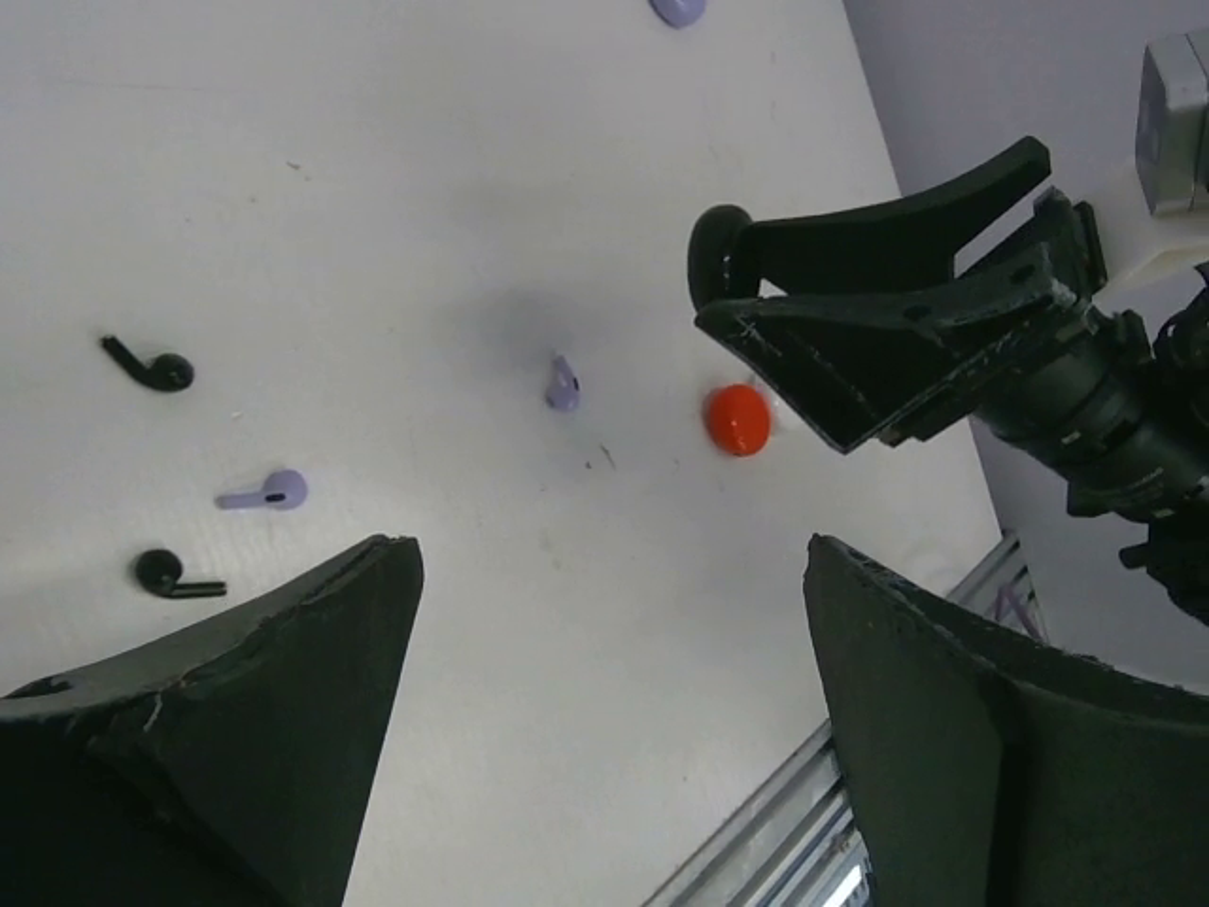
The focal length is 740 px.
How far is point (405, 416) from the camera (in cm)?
35.2
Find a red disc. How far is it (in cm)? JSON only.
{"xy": [737, 410], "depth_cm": 48.7}
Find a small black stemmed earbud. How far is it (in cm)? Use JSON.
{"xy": [170, 373], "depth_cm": 28.3}
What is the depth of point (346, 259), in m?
0.345
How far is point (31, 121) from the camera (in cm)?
27.2
